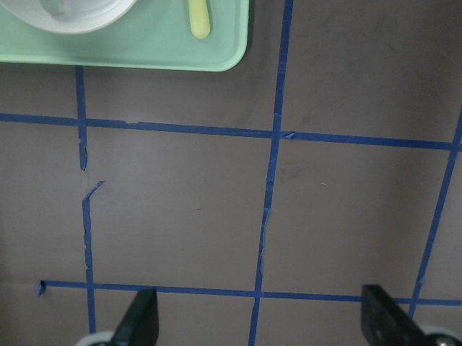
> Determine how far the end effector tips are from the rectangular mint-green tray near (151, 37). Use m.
0.328 metres, roughly.
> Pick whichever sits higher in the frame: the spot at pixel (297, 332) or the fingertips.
The fingertips are higher in the frame.
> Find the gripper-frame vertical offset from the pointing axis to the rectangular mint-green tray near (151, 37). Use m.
Go 0.191 metres up.
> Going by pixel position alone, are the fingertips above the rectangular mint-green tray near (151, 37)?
No.
